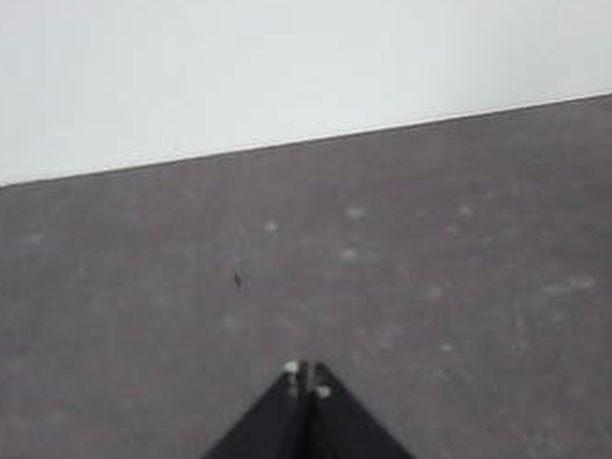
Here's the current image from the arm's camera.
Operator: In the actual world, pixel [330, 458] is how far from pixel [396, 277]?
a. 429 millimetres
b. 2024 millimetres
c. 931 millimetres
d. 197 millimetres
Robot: a
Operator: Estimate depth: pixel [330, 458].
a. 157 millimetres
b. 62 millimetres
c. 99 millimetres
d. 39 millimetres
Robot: c
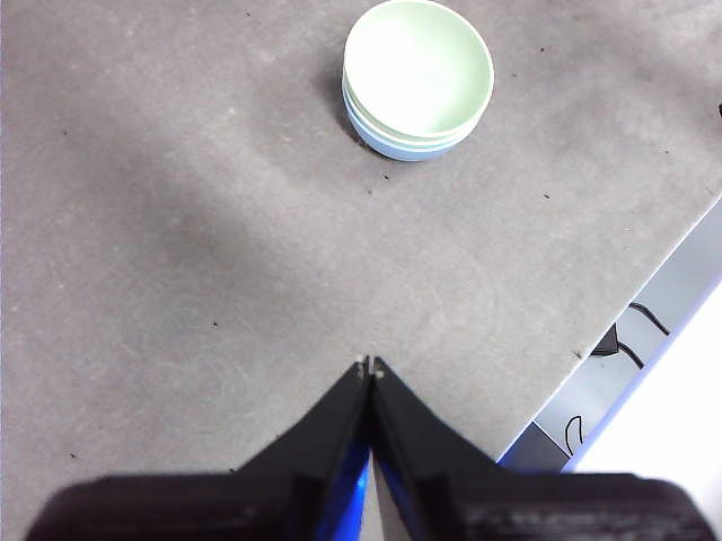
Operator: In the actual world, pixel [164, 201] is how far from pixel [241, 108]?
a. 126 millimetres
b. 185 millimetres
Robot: a
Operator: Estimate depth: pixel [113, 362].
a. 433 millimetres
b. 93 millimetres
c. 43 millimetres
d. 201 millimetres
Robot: a
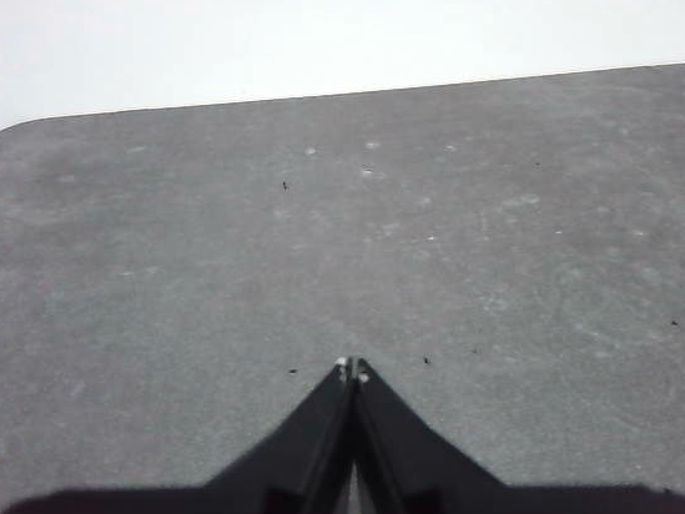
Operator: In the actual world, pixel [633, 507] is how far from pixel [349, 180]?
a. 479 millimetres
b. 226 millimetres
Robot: a
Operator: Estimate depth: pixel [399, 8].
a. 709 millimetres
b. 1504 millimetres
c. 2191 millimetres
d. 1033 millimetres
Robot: a
